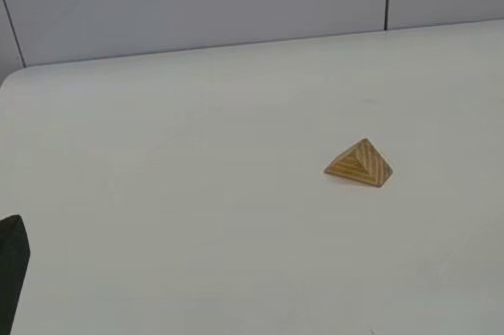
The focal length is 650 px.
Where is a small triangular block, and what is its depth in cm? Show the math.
Location: (359, 164)
Opposite edges: (343, 152), (377, 186)
Size in pixels = sqrt((377 - 343)**2 + (186 - 152)**2) = 48 px
True size ~ 3.8 cm
Distance = focal length * true size / size in pixels = 650 * 3.8 / 48 = 51.5 cm
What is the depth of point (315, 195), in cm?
48.8
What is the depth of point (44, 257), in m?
0.46
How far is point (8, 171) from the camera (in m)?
0.55
